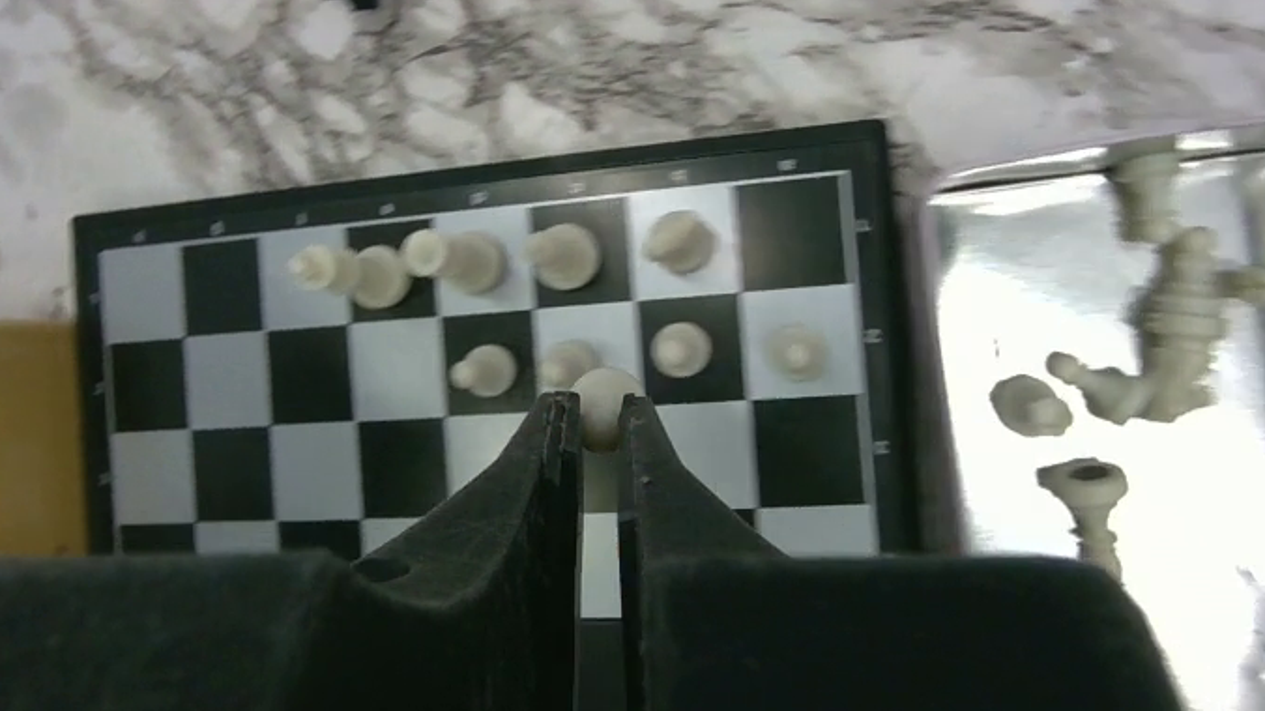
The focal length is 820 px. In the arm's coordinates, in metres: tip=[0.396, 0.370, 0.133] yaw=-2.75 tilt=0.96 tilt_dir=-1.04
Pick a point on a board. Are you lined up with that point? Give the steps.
Board: at (287, 435)
Going straight down, the gripper lands at: (686, 392)
Offset right in the picture: about -0.131 m
Offset up in the picture: about -0.013 m
Picture right, in the arm's axes = (cos(yaw), sin(yaw)) = (cos(-2.75), sin(-2.75)) = (-0.924, -0.382)
Picture up, in the arm's axes = (-sin(yaw), cos(yaw)) = (0.382, -0.924)
Move = offset right * picture right + offset up * picture up = -0.131 * (-0.924, -0.382) + (-0.013) * (0.382, -0.924) = (0.116, 0.062) m
New position = tip + move = (0.396, 0.370) + (0.116, 0.062) = (0.512, 0.432) m
Length of the move = sqrt(0.116^2 + 0.062^2) = 0.132 m
Lined up (within 0.02 m)? 0.132 >= 0.02, so no
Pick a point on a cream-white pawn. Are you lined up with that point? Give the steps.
Cream-white pawn: at (453, 257)
Going straight down, the gripper lands at: (686, 392)
Offset right in the picture: about -0.058 m
Offset up in the picture: about 0.039 m
Picture right, in the arm's axes = (cos(yaw), sin(yaw)) = (cos(-2.75), sin(-2.75)) = (-0.924, -0.382)
Picture up, in the arm's axes = (-sin(yaw), cos(yaw)) = (0.382, -0.924)
Move = offset right * picture right + offset up * picture up = -0.058 * (-0.924, -0.382) + 0.039 * (0.382, -0.924) = (0.068, -0.014) m
New position = tip + move = (0.396, 0.370) + (0.068, -0.014) = (0.464, 0.356) m
Length of the move = sqrt(0.068^2 + (-0.014)^2) = 0.069 m
Lined up (within 0.02 m)? 0.069 >= 0.02, so no
